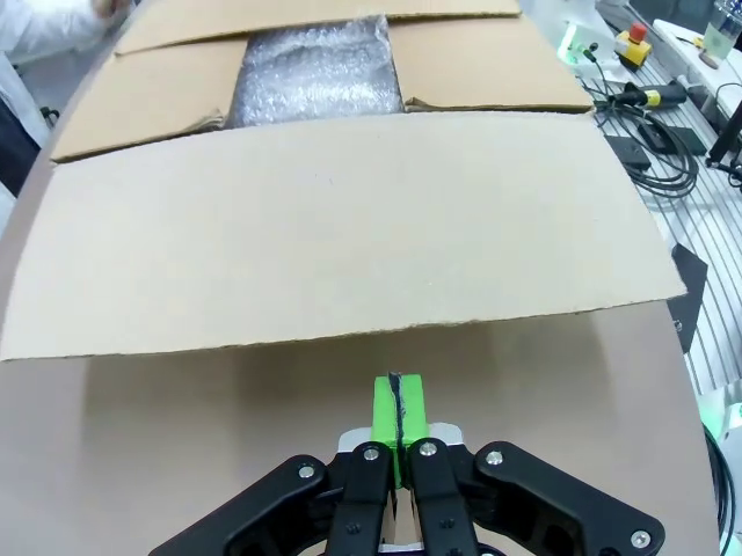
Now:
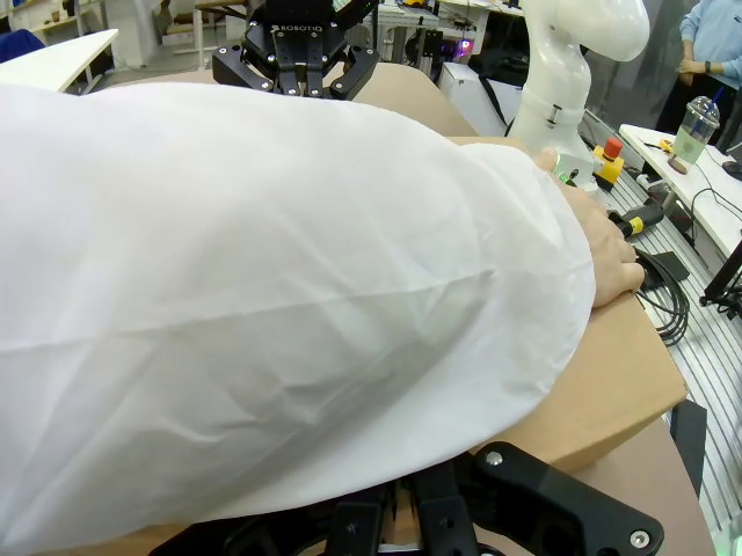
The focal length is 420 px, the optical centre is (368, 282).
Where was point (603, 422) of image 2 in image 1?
[496, 107]
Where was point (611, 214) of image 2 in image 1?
[627, 85]
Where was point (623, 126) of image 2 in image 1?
[657, 21]
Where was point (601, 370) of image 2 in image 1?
[504, 83]
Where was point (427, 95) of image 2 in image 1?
out of view
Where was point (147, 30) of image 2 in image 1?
out of view
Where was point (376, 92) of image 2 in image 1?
out of view
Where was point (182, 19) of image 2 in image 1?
out of view
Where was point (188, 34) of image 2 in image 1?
out of view
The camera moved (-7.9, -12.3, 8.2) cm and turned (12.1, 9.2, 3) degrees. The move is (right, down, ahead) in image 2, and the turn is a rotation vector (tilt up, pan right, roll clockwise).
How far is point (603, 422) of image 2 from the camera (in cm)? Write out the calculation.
In image 1: (496, 107)
Lens distortion: too large to triangulate
Depth: about 17.2 cm
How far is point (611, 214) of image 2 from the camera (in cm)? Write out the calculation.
In image 1: (627, 85)
Lens distortion: too large to triangulate
Depth: about 65.0 cm
